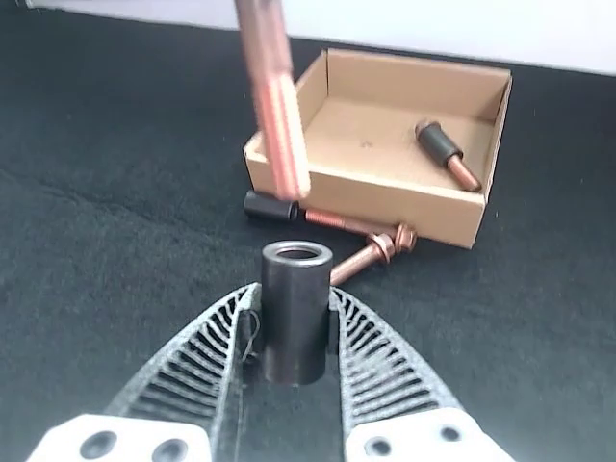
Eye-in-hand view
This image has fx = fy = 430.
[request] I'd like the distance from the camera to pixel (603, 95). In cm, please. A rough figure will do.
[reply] The depth is 39 cm.
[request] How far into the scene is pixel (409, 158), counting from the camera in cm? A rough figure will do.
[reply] It's roughly 35 cm from the lens.
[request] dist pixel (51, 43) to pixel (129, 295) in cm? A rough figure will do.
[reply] I'd say 43 cm.
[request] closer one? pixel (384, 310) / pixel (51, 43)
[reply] Pixel (384, 310) is closer to the camera.
